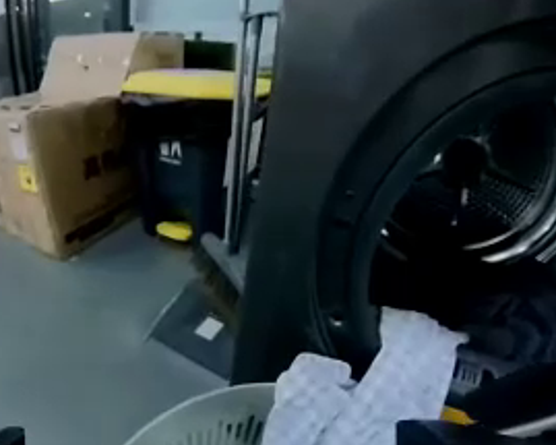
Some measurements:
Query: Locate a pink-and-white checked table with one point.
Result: Not in this picture.
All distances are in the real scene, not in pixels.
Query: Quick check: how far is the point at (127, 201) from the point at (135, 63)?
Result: 19.4 inches.
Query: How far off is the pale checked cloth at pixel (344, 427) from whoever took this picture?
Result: 11.5 inches.
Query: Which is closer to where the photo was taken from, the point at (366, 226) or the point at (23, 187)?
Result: The point at (366, 226).
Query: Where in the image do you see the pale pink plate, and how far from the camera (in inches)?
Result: Not found.
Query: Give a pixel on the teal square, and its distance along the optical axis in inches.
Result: Not visible.
